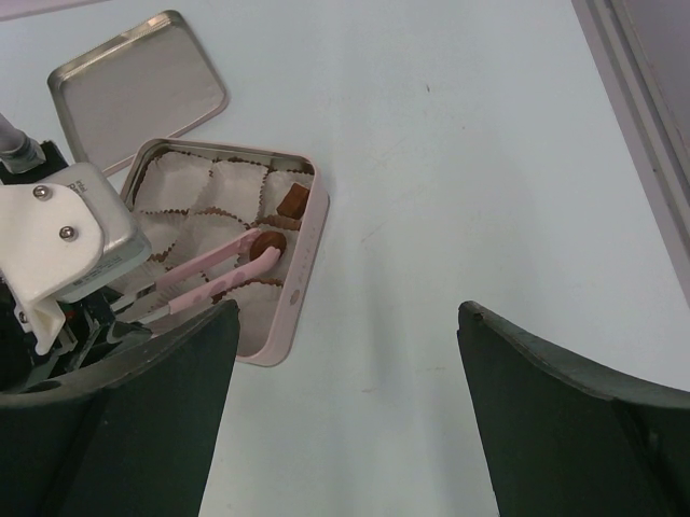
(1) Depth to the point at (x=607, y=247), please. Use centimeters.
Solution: Approximately 35.7cm.
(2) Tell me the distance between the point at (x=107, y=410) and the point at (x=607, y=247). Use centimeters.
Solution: Roughly 38.9cm.
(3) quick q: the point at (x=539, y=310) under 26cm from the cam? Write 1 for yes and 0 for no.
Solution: 0
